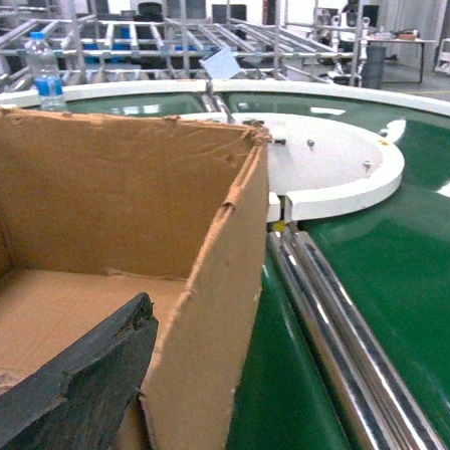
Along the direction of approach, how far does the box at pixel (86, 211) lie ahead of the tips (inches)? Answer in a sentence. The fingertips would draw even with the box at pixel (86, 211) after a forward move of 12.1 in.
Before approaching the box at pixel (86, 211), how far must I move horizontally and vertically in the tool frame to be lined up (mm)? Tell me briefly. Shift 233 mm to the left and 148 mm down.
